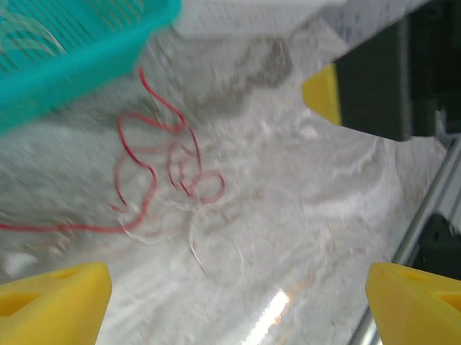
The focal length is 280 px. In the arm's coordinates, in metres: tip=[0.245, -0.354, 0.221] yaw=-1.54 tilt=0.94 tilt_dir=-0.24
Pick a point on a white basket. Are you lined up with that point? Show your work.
White basket: pixel (204, 17)
Going straight down, the gripper lands at: (162, 296)
Offset right in the picture ≈ 0.006 m
Offset up in the picture ≈ 0.309 m
Picture right, in the arm's axes = (cos(yaw), sin(yaw)) = (cos(-1.54), sin(-1.54)) = (0.031, -1.000)
Picture up, in the arm's axes = (-sin(yaw), cos(yaw)) = (1.000, 0.031)
Move = offset right × picture right + offset up × picture up = 0.006 × (0.031, -1.000) + 0.309 × (1.000, 0.031) = (0.309, 0.004) m
Target = tip + move = (0.245, -0.354) + (0.309, 0.004) = (0.554, -0.350) m
Length of the move = √(0.309² + 0.004²) = 0.309 m
Lined up (within 0.02 m)? 0.309 ≥ 0.02, so no
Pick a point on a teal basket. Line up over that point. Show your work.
Teal basket: pixel (47, 29)
Going straight down, the gripper lands at: (162, 296)
Offset right in the picture ≈ -0.164 m
Offset up in the picture ≈ 0.274 m
Picture right, in the arm's axes = (cos(yaw), sin(yaw)) = (cos(-1.54), sin(-1.54)) = (0.031, -1.000)
Picture up, in the arm's axes = (-sin(yaw), cos(yaw)) = (1.000, 0.031)
Move = offset right × picture right + offset up × picture up = -0.164 × (0.031, -1.000) + 0.274 × (1.000, 0.031) = (0.269, 0.172) m
Target = tip + move = (0.245, -0.354) + (0.269, 0.172) = (0.514, -0.182) m
Length of the move = √(0.269² + 0.172²) = 0.319 m
Lined up already (within 0.02 m)? 0.319 ≥ 0.02, so no
